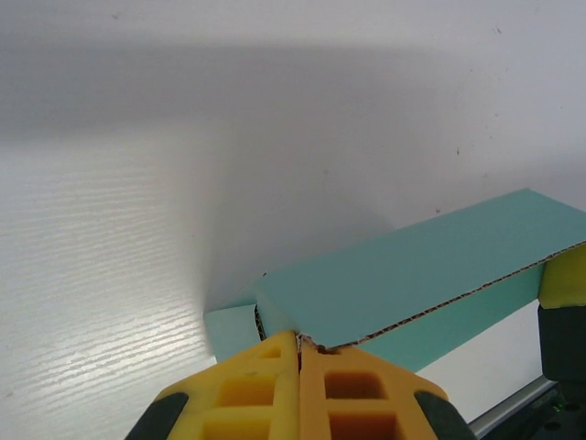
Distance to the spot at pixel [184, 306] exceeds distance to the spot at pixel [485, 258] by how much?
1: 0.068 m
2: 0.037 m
1
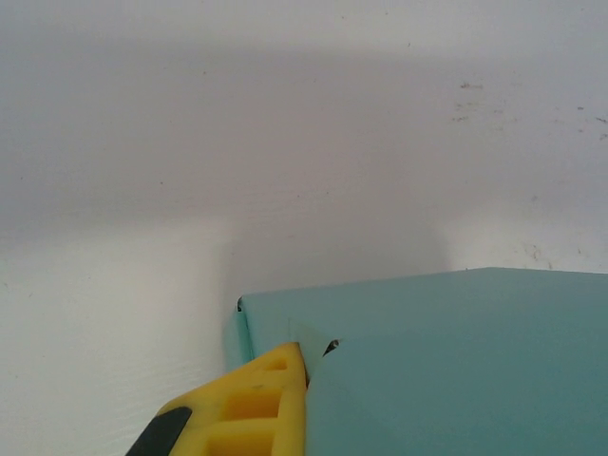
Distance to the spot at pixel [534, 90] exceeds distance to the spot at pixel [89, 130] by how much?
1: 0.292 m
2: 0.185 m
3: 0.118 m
3
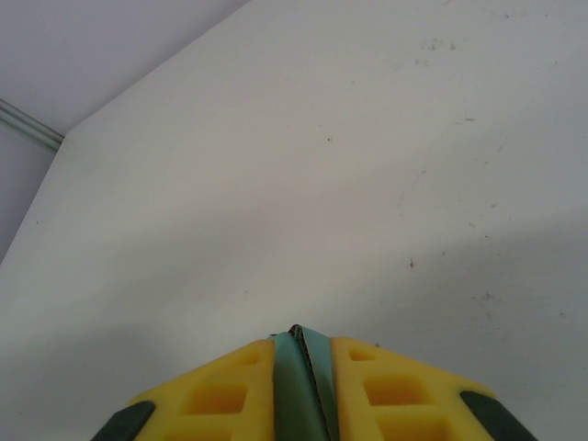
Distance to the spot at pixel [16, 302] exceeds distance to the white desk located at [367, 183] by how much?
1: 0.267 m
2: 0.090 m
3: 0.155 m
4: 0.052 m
1
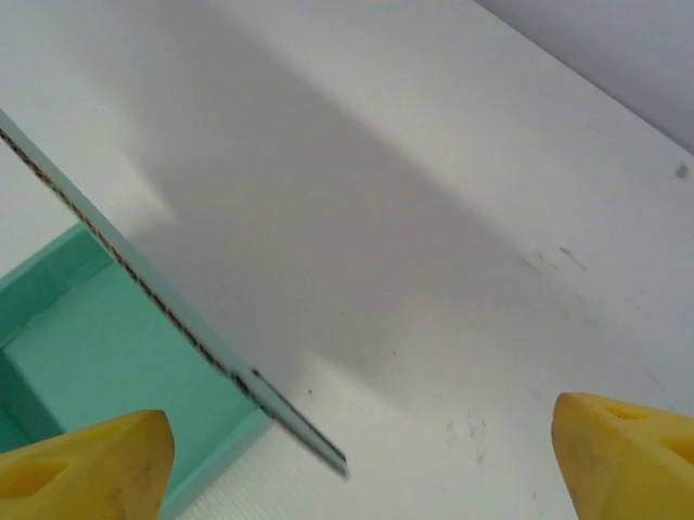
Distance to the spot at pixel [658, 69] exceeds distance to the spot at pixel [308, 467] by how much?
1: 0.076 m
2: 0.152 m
1
